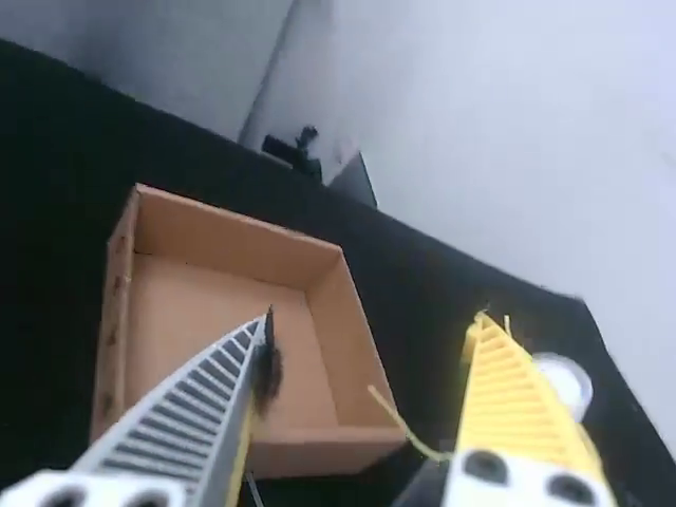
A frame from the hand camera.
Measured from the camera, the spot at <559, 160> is 86.8 centimeters away.
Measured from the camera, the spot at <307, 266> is 36.6 centimeters away.
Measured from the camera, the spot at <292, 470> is 27.2 centimeters away.
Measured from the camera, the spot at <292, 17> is 55.0 centimeters away.
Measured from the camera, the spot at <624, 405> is 59.9 centimeters away.
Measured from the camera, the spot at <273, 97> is 62.5 centimeters away.
